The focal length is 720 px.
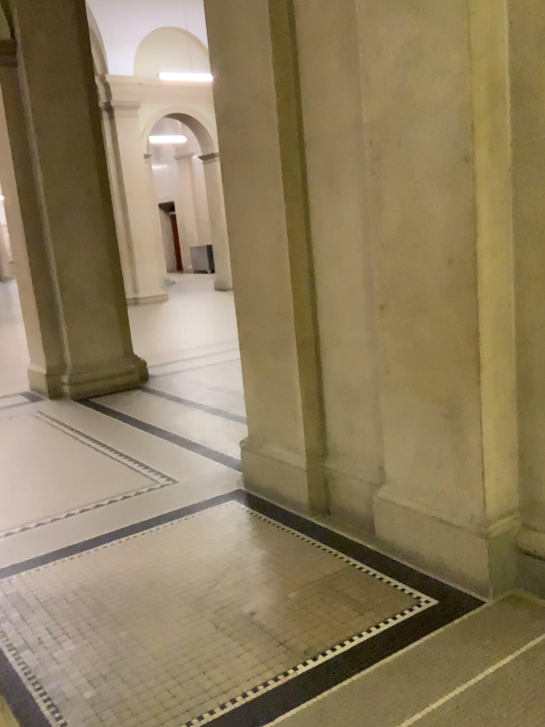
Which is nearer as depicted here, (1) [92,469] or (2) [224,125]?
(2) [224,125]

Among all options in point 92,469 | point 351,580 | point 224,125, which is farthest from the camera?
point 92,469

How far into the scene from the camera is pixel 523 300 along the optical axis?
8.34 feet

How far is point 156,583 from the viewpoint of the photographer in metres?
2.97

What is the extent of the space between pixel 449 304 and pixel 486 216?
13.2 inches

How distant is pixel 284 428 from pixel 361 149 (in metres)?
1.45

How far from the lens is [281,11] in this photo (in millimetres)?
3203

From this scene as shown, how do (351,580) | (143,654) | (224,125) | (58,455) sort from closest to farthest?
(143,654) < (351,580) < (224,125) < (58,455)

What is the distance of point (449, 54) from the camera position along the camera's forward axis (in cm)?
240

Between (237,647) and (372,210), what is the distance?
173 centimetres

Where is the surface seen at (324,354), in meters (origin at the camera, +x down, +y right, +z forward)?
(-0.04, 0.25, 3.46)

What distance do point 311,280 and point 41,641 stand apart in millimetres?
1923

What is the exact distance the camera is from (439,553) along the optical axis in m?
2.83

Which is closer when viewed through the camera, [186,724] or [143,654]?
[186,724]

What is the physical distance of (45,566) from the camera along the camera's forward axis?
325 cm

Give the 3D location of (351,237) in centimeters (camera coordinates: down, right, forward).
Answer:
(-55, 34, 311)

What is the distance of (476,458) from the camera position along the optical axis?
2.63m

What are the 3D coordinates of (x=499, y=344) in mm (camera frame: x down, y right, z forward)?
(-67, 814, 2567)

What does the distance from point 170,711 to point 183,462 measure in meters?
2.41

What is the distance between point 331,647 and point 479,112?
6.20 feet

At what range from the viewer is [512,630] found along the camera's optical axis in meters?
2.42

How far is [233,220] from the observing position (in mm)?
3644

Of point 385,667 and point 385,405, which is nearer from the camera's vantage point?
point 385,667
